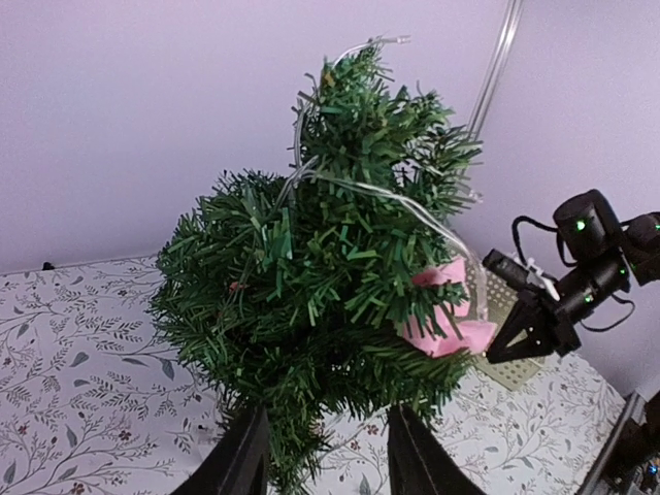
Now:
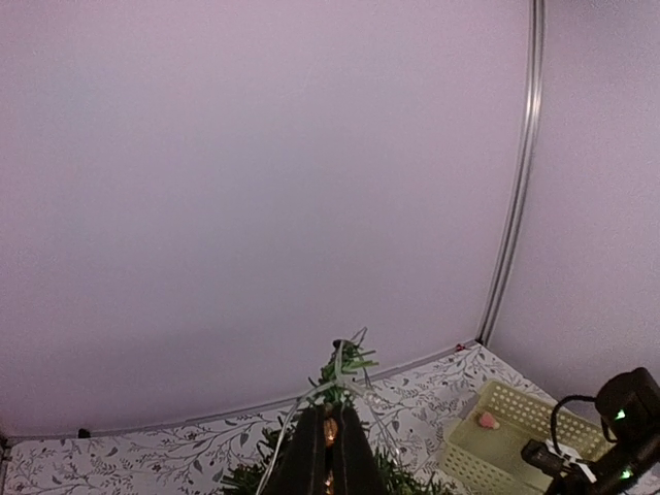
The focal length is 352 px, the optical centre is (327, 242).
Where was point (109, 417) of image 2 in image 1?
[77, 247]
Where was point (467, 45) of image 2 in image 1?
out of view
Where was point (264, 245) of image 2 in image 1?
[257, 75]
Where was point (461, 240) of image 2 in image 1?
hidden
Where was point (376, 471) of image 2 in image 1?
on the gripper
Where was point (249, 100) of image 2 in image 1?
out of view
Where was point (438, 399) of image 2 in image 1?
hidden
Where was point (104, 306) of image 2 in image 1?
[95, 117]
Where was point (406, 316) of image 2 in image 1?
hidden
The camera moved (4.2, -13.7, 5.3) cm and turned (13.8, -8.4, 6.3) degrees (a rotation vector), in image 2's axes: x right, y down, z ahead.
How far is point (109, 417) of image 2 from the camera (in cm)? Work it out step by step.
In image 1: (77, 247)
Lens distortion: too large to triangulate
Depth ~ 51.0 cm
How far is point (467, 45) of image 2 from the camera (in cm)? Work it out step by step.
In image 1: out of view, so can't triangulate
Depth ~ 57.9 cm
